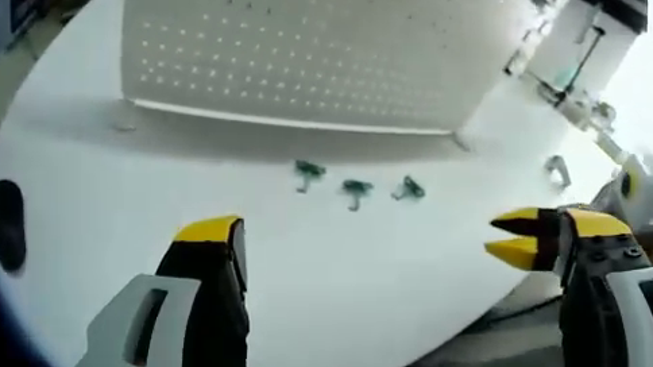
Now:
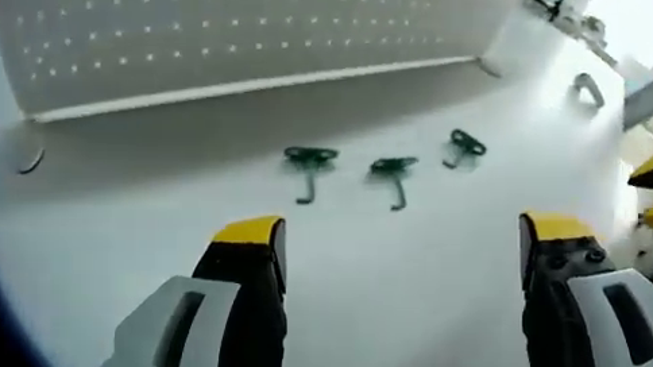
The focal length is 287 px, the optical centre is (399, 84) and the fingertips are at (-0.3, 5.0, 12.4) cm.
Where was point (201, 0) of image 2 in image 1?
[254, 51]
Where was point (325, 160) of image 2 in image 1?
[317, 173]
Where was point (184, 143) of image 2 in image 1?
[232, 142]
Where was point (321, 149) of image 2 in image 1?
[317, 165]
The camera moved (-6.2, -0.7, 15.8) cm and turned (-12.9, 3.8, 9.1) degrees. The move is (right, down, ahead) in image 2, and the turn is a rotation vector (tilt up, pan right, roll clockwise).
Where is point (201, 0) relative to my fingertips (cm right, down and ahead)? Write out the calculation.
Same point in image 1: (254, 51)
Lens distortion: too large to triangulate
Estimated depth ≈ 17.3 cm
Right of the camera ≈ -14.9 cm
Down from the camera ≈ -6.3 cm
Offset = (right, down, depth) - fingertips = (-14.9, -6.3, 17.3) - (-0.3, 5.0, 12.4) = (-14.6, -11.3, 4.9) cm
Between the fingers? no
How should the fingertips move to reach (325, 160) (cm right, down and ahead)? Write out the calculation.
Same point in image 1: (317, 173)
Lens distortion: too large to triangulate
Estimated depth ≈ 22.4 cm
Right of the camera ≈ -6.0 cm
Down from the camera ≈ 6.2 cm
Offset = (right, down, depth) - fingertips = (-6.0, 6.2, 22.4) - (-0.3, 5.0, 12.4) = (-5.7, 1.2, 10.0) cm
Between the fingers? no
